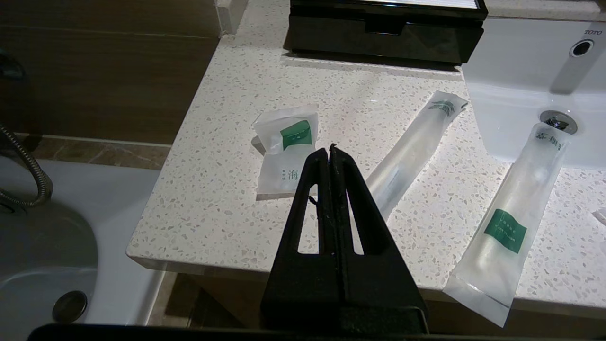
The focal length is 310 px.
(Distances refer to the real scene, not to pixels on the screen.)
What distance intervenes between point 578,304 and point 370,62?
30.6 cm

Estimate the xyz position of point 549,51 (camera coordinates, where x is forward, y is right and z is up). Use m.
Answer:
(0.526, 0.425, 0.210)

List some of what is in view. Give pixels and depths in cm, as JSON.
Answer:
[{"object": "sachet", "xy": [286, 147], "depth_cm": 27.9}]

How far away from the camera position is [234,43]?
16.05 inches

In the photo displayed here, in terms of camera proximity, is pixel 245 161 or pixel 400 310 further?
pixel 245 161

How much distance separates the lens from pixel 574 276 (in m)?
0.237

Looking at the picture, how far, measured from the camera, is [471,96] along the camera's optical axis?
0.578 metres

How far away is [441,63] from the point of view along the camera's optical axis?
37.6cm

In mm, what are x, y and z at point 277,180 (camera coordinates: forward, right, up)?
(268, -22, -6)

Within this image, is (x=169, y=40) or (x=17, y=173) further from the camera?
(x=17, y=173)

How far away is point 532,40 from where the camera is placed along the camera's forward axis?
1.691 feet

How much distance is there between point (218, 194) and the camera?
0.916 feet

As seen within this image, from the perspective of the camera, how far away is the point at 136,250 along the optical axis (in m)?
0.252

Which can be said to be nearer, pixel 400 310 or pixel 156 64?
pixel 400 310

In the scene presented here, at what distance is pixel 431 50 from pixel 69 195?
24.64 inches

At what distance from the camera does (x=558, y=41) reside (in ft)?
1.681

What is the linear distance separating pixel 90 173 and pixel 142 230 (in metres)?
0.416

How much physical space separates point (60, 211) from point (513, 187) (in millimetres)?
688
